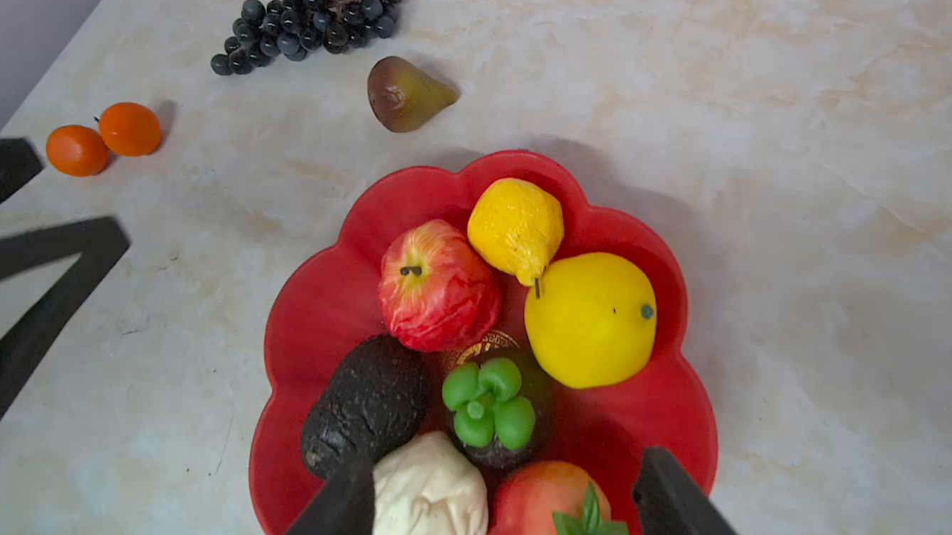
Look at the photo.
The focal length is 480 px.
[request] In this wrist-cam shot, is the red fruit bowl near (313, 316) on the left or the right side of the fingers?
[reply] For the red fruit bowl near (313, 316), it's left.
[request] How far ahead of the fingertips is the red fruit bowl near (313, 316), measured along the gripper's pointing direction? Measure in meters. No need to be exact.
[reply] Around 0.18 meters to go.
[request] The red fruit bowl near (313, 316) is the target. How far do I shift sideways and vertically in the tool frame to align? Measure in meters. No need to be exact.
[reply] Move 0.13 meters left and 0.11 meters down.
